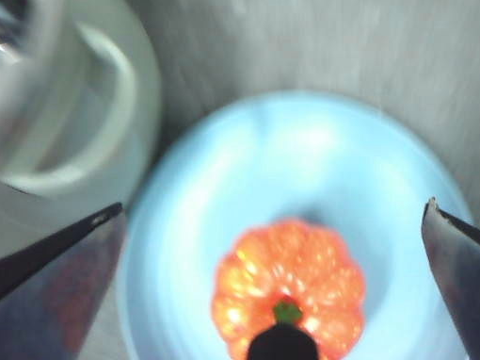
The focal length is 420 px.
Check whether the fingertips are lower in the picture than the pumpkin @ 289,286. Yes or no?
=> no
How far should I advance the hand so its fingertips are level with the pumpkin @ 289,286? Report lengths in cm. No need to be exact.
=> about 4 centimetres
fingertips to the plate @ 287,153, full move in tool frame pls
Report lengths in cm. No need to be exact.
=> right 1 centimetre, then down 4 centimetres, then forward 14 centimetres
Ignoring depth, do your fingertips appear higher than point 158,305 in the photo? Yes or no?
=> yes
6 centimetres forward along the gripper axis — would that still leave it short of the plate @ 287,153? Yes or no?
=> yes
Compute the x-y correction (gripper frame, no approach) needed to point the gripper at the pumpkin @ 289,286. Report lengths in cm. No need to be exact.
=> right 1 centimetre; down 7 centimetres
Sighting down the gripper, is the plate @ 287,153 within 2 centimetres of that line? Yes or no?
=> no
